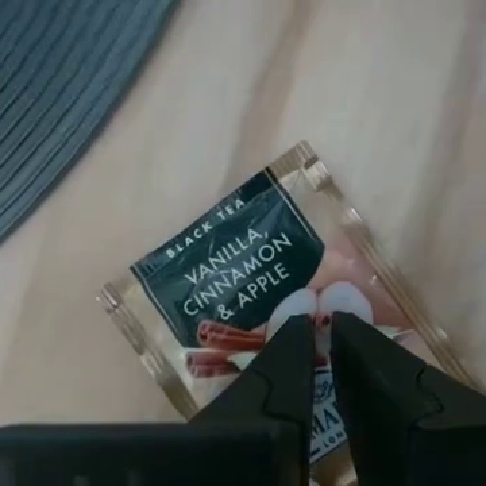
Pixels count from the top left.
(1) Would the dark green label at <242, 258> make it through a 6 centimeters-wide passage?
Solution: Yes
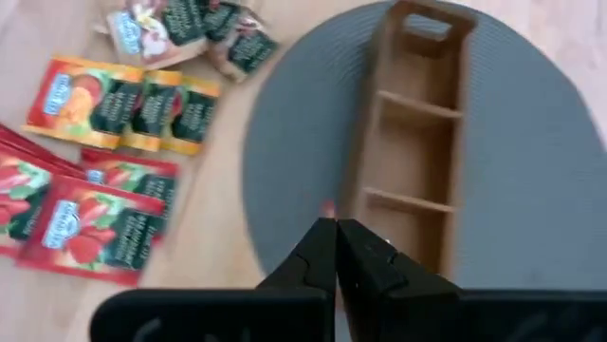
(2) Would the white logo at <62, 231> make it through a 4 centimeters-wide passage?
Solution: Yes
